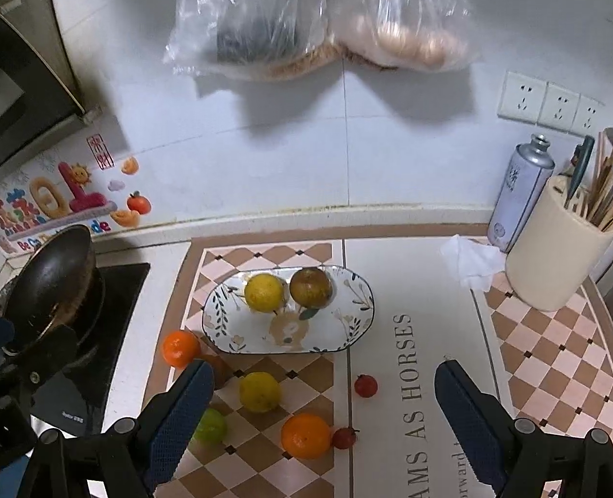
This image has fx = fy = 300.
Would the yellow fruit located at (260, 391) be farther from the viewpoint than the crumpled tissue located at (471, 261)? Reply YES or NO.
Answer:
NO.
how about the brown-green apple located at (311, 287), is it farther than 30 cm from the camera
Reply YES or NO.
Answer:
YES.
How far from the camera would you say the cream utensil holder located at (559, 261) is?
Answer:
339 mm.
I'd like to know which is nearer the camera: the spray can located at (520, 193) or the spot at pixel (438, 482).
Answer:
The spot at pixel (438, 482).
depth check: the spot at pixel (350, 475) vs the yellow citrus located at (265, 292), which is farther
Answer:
The yellow citrus located at (265, 292).
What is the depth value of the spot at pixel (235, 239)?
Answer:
617 mm.
